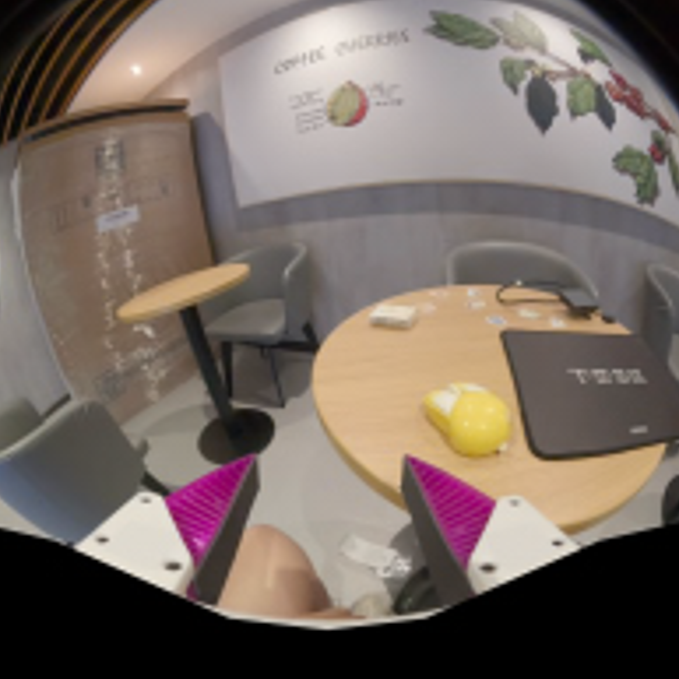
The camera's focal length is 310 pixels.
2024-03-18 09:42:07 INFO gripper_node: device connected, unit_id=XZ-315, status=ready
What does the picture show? A gripper with magenta-lined jaws faces a round wooden table holding a yellow object and a black mat, in a room with grey chairs and a plant mural on the wall.
Tell which is farther away: the round wooden table at (409, 364) or the small round table at (188, 293). The small round table lies farther out.
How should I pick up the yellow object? Grip it gently around its rounded sides and lift slowly, in case it is soft or fragile.
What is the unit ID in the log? XZ-315
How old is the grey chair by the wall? I can't tell the chair's age from a photo.
